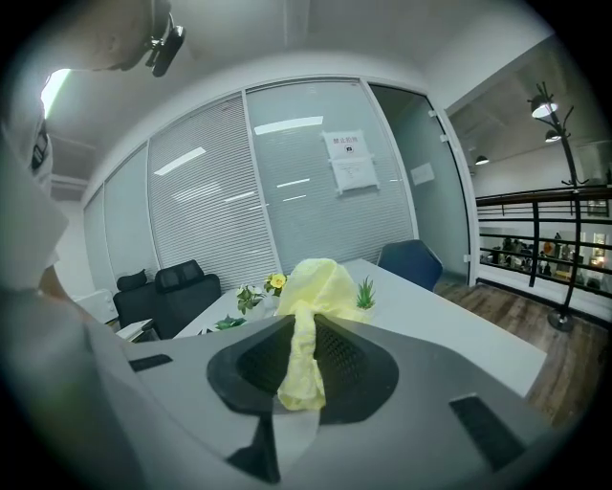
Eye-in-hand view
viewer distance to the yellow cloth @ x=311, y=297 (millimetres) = 116
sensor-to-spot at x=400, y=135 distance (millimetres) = 1491
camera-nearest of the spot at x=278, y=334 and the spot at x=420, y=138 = spot at x=278, y=334
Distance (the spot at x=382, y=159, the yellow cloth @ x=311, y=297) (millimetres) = 1245
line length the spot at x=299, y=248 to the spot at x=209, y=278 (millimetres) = 673
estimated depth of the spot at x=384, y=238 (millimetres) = 1005
